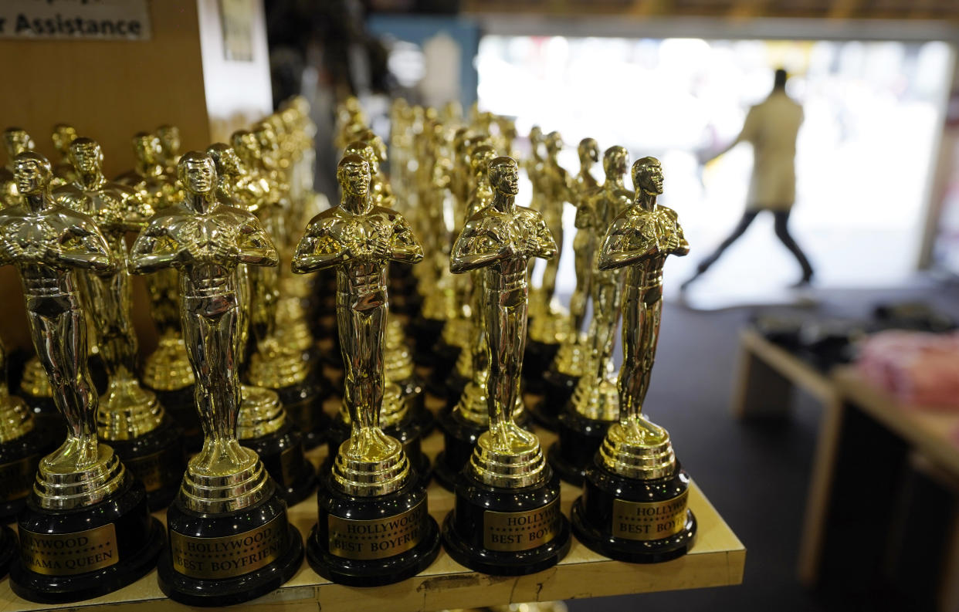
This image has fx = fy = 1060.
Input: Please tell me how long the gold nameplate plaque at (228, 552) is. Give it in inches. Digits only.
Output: 2.1
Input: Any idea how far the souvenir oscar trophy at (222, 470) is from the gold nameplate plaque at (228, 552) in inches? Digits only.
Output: 1.5
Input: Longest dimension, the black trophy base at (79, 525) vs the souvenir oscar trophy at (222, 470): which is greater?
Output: souvenir oscar trophy
